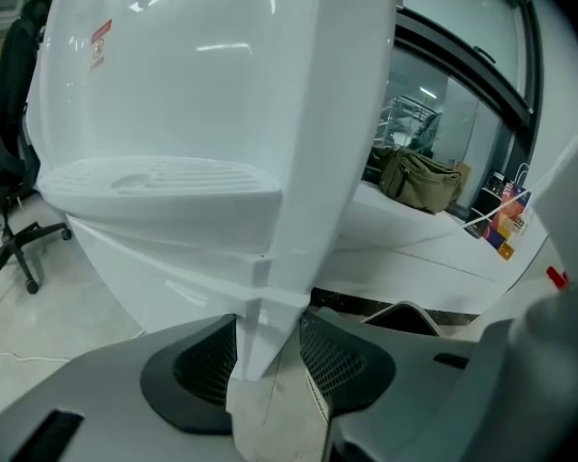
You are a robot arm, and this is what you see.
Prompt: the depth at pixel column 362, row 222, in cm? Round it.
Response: 37 cm.

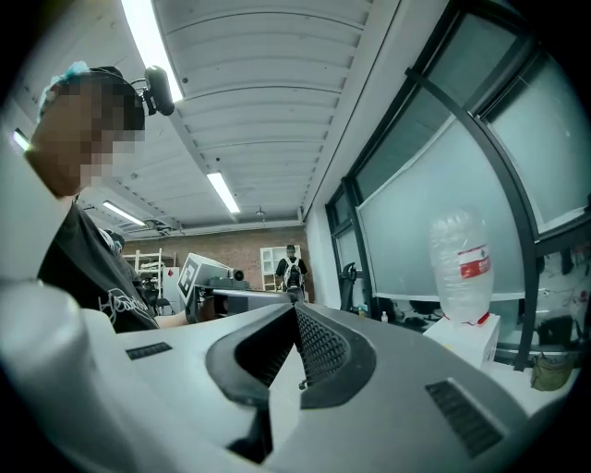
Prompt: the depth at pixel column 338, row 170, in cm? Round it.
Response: 209 cm.

